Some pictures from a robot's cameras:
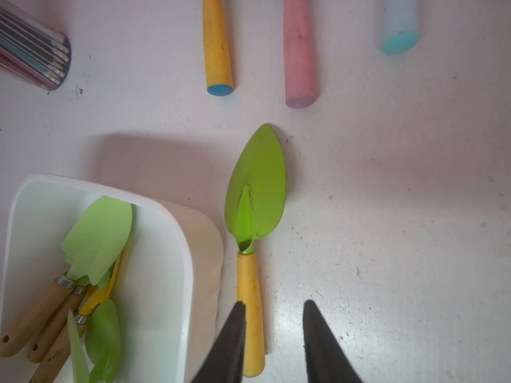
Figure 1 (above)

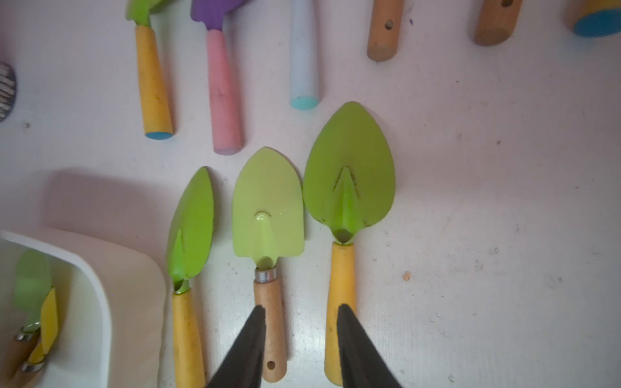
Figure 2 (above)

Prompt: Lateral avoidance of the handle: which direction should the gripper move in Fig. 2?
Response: Right.

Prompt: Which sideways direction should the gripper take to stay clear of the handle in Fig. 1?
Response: Right.

